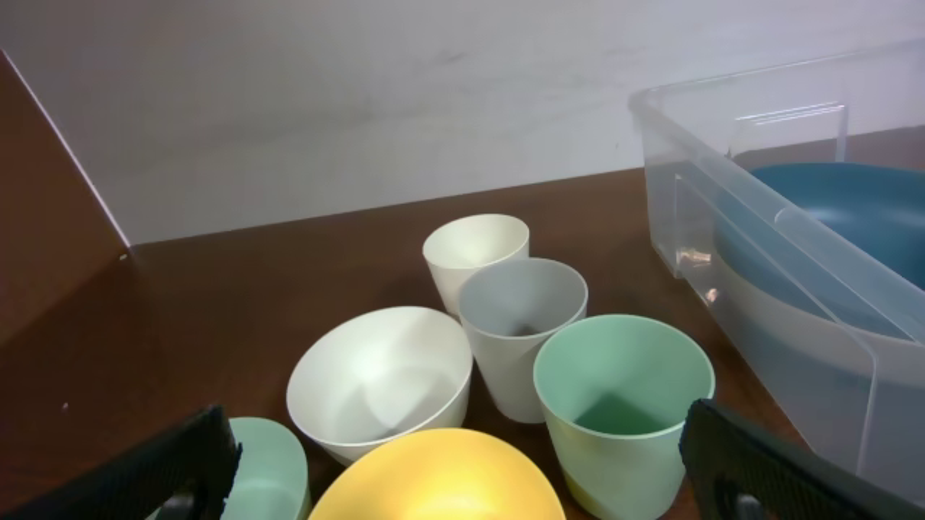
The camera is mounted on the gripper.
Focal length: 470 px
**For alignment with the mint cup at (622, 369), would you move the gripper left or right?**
right

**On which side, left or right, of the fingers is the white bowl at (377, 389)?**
left

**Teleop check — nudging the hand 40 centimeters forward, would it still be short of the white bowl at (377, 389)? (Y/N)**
N

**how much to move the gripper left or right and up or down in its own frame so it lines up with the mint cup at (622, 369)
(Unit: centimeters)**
right by 8.6 and down by 9.2

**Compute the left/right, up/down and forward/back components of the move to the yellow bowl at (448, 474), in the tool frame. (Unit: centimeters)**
left by 0.8, down by 13.6 and forward by 10.0

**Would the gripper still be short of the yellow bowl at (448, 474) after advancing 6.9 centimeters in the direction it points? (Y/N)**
Y

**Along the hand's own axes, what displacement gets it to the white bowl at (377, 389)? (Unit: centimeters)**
left by 6.3, down by 16.5 and forward by 19.8

